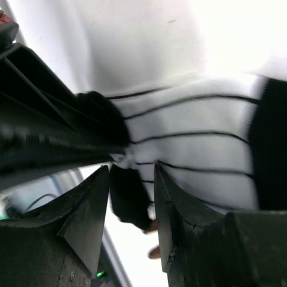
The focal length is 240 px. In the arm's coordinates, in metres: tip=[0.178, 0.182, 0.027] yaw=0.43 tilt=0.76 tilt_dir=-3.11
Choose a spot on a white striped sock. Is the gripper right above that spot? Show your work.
White striped sock: at (193, 149)
Going straight down, the gripper lands at: (141, 163)
Gap right in the image ~ 0.033 m
Gap up in the image ~ 0.023 m
Image right, in the arm's axes = (cos(yaw), sin(yaw)) = (cos(0.43), sin(0.43)) = (0.909, 0.417)
Image up, in the arm's axes = (-sin(yaw), cos(yaw)) = (-0.417, 0.909)
Move = gap right * image right + gap up * image up = 0.033 * (0.909, 0.417) + 0.023 * (-0.417, 0.909) = (0.020, 0.035) m
Target = tip + move = (0.178, 0.182) + (0.020, 0.035) = (0.198, 0.217) m
Distance to move = sqrt(0.020**2 + 0.035**2) = 0.040 m
Lined up (within 0.02 m)? 0.040 >= 0.02, so no
